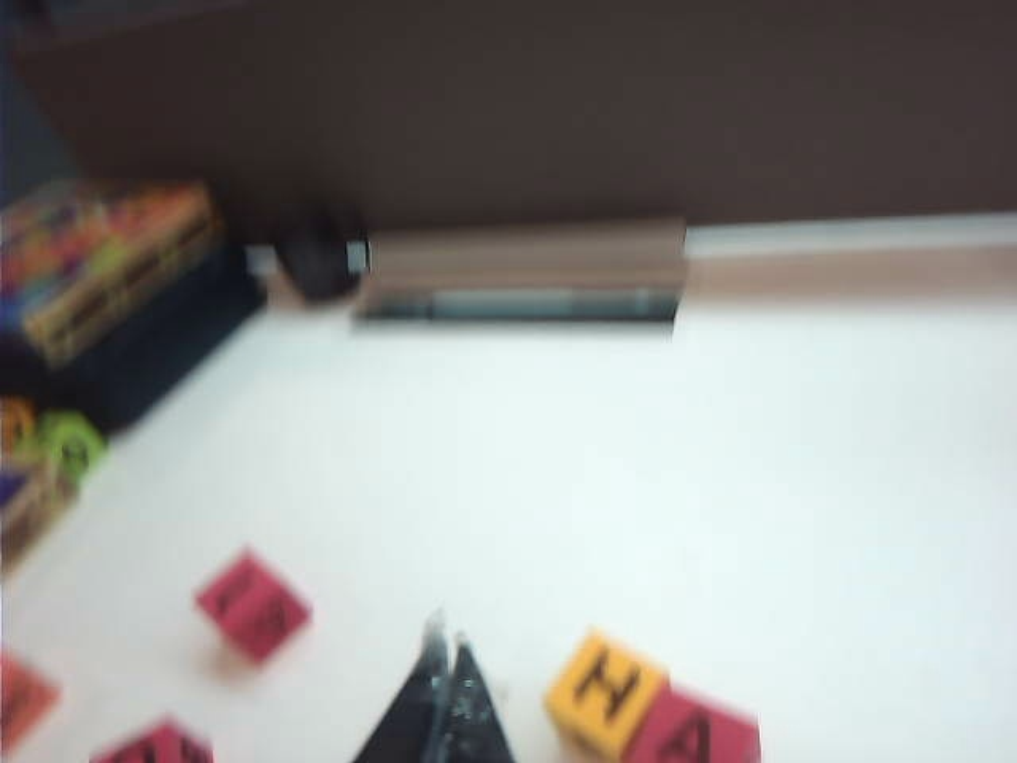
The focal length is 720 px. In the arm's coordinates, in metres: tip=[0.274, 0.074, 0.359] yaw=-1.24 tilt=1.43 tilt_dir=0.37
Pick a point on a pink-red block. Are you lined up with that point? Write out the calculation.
Pink-red block: pixel (684, 730)
Where the gripper would land if lowered straight down: below the picture
Gap right in the picture ~ 0.017 m
Gap up in the picture ~ 0.117 m
Picture right, in the arm's axes = (cos(yaw), sin(yaw)) = (cos(-1.24), sin(-1.24)) = (0.325, -0.946)
Picture up, in the arm's axes = (-sin(yaw), cos(yaw)) = (0.946, 0.325)
Move = gap right * picture right + gap up * picture up = 0.017 * (0.325, -0.946) + 0.117 * (0.946, 0.325) = (0.116, 0.022) m
Target = tip + move = (0.274, 0.074) + (0.116, 0.022) = (0.390, 0.096) m
Length of the move = sqrt(0.116**2 + 0.022**2) = 0.118 m
Lined up (within 0.02 m)? 0.118 >= 0.02, so no
